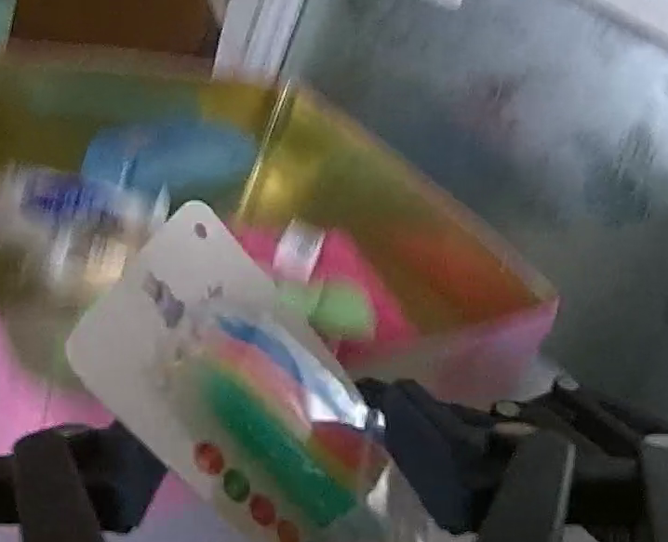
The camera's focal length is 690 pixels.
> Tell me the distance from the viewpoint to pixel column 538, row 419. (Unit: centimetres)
19.0 centimetres
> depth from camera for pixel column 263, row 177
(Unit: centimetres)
55.4 centimetres
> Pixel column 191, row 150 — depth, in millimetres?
462 millimetres
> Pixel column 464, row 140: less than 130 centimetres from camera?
Yes
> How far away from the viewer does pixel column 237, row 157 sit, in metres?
0.500 metres
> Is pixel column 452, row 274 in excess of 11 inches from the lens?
Yes
